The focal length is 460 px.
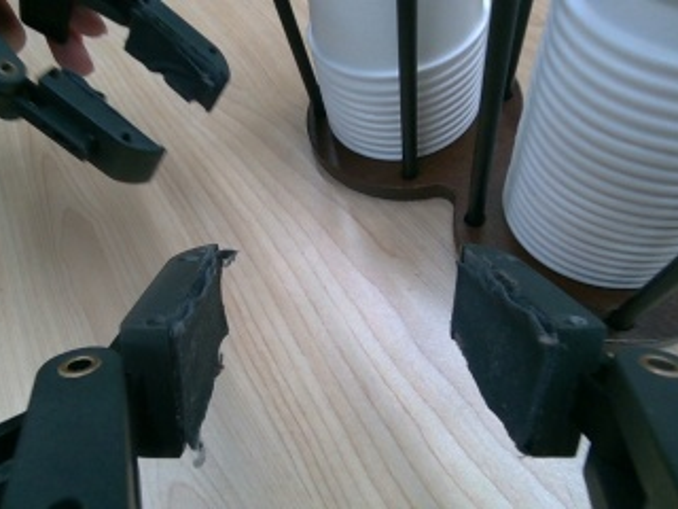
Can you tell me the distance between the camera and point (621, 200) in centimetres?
13.8

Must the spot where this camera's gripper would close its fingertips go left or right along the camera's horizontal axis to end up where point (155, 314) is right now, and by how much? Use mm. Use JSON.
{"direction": "left", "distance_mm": 27}

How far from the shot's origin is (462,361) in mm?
182

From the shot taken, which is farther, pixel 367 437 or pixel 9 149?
pixel 9 149

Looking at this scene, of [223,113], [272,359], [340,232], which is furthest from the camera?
[223,113]

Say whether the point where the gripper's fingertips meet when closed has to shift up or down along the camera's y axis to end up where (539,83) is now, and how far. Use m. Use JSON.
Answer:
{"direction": "up", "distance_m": 0.057}

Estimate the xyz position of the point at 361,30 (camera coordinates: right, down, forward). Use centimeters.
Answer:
(0.8, -8.2, 16.9)

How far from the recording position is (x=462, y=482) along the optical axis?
0.530 ft

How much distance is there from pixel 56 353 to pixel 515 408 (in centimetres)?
21.4

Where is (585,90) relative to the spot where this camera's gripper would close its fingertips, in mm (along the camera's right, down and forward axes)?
(63, -48, 9)

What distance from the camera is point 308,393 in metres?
0.185

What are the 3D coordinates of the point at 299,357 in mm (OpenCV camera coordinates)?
(-17, 43, 192)

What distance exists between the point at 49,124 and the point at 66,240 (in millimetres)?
140

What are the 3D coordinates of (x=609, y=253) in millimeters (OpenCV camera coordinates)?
(89, 0, 159)

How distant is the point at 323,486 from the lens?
167mm

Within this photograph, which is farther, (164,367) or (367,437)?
(367,437)

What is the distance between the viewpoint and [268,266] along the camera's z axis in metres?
0.218

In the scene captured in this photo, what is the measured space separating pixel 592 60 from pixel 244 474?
172mm

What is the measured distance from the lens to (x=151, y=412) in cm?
6.7

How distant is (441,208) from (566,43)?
0.102 metres

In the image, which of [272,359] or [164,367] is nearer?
[164,367]

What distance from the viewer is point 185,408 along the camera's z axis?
0.227 feet

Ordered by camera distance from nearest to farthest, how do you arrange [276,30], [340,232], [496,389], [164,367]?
[164,367]
[496,389]
[340,232]
[276,30]

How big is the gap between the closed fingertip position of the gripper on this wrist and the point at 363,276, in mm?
95

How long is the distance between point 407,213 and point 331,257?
0.137ft

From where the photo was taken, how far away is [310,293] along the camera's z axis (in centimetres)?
20.7

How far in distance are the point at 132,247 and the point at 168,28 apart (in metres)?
0.117
